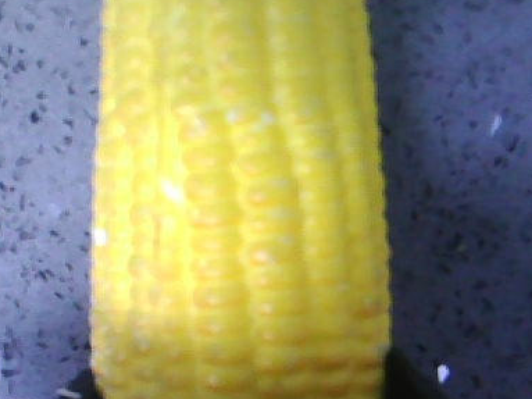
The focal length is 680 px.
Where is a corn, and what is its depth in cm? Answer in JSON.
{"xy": [240, 303], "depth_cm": 9.3}
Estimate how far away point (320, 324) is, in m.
0.10
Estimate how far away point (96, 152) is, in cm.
10.7
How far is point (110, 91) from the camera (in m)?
0.10
